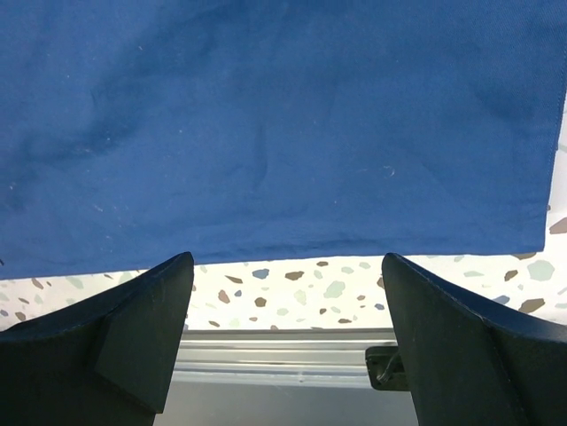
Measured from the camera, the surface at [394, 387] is 387 millimeters away.
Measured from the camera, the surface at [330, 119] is 219 millimeters away.
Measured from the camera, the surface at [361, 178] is 236 millimeters away.
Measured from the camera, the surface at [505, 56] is 173 millimeters away.
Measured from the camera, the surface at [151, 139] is 252 millimeters away.
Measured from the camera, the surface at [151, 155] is 260 millimeters away.
